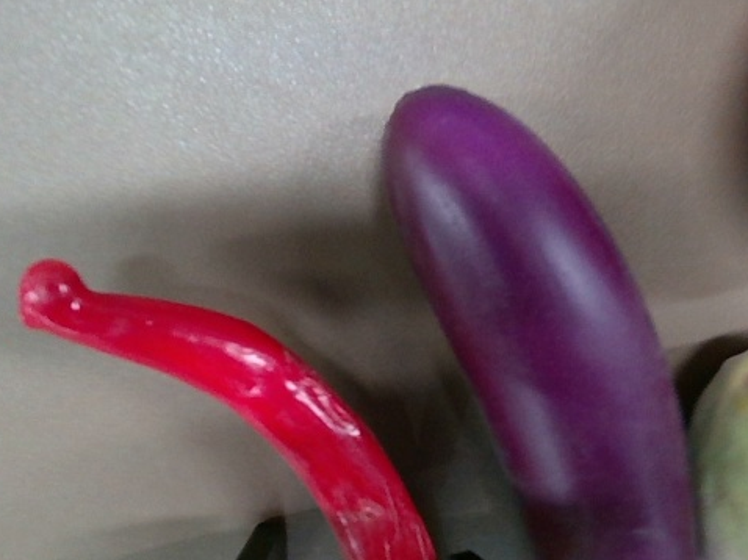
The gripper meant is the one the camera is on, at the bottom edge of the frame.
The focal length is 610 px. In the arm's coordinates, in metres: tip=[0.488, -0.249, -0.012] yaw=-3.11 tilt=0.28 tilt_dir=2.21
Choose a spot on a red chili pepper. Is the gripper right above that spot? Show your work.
Red chili pepper: at (293, 434)
Spot straight below the gripper: (370, 558)
Gap right in the image ≈ -0.016 m
Gap up in the image ≈ 0.053 m
Image right, in the arm's axes = (cos(yaw), sin(yaw)) = (cos(-3.11), sin(-3.11)) = (-1.000, -0.032)
Image up, in the arm's axes = (-sin(yaw), cos(yaw)) = (0.032, -1.000)
Move = gap right × image right + gap up × image up = -0.016 × (-1.000, -0.032) + 0.053 × (0.032, -1.000) = (0.018, -0.052) m
Target = tip + move = (0.488, -0.249) + (0.018, -0.052) = (0.506, -0.301) m
Length of the move = √(0.018² + (-0.052)²) = 0.055 m
Lined up (within 0.02 m)? 0.055 ≥ 0.02, so no
